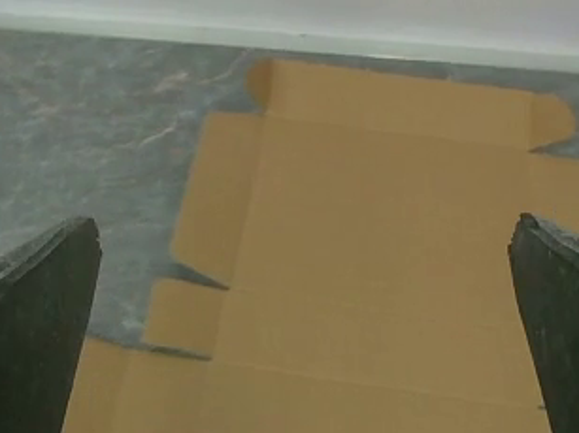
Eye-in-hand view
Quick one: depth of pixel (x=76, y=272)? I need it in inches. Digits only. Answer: 5.5
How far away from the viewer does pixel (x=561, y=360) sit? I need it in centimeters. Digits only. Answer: 12.3
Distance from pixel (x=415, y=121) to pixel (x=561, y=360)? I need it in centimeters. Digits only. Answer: 60.0
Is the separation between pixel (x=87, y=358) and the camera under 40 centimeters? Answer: no
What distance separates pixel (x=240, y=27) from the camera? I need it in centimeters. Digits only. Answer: 76.1
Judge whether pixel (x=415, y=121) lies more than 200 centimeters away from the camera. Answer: no
